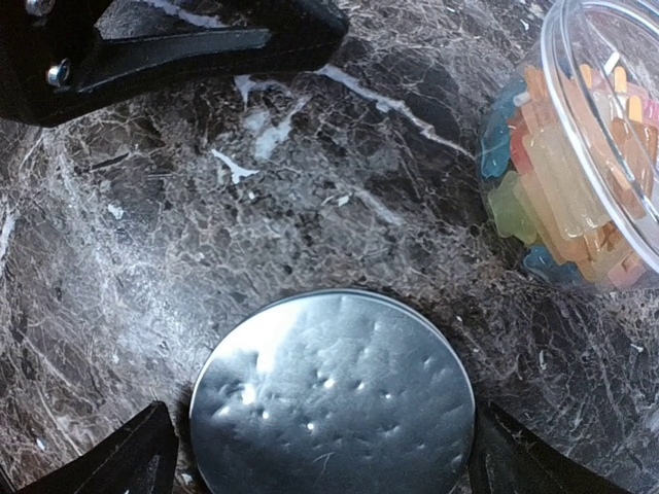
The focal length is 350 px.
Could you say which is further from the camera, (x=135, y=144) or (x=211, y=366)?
(x=135, y=144)

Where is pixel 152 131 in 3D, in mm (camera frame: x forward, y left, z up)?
(114, 60, 42)

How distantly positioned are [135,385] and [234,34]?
109 millimetres

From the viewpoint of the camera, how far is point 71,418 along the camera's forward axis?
10.0cm

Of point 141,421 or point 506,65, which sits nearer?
point 141,421

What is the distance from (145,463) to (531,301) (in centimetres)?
12.7

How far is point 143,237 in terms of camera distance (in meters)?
0.108

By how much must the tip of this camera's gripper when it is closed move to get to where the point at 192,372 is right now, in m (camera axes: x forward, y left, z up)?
(0.008, 0.041, 0.013)

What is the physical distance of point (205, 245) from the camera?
10.7 centimetres

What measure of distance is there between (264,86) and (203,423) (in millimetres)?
110

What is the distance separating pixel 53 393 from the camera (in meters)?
0.102

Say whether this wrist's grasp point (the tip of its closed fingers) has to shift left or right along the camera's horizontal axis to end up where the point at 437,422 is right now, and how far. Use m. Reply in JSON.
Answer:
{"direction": "right", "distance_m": 0.032}

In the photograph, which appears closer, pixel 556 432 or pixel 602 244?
pixel 602 244

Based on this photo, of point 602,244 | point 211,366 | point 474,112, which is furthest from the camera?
point 474,112

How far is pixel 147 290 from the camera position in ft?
0.347

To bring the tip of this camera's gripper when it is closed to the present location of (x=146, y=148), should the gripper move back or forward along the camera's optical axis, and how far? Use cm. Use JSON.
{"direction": "forward", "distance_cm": 1.9}

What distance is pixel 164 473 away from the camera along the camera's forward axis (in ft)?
0.274

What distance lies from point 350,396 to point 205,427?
0.042 meters

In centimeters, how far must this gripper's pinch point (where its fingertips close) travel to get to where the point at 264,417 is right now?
1.8

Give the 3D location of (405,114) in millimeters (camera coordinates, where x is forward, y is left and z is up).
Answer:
(110, -29, 45)

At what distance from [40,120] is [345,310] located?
0.094m

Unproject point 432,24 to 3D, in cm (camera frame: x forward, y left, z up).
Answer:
(11.6, -4.5, 8.9)

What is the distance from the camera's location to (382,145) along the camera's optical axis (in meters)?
0.109

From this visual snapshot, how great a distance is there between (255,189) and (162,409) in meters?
0.073

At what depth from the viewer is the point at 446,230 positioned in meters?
0.105

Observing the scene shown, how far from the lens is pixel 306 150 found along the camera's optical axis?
11.0cm

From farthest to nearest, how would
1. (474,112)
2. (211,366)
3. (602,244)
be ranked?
(474,112) > (211,366) > (602,244)
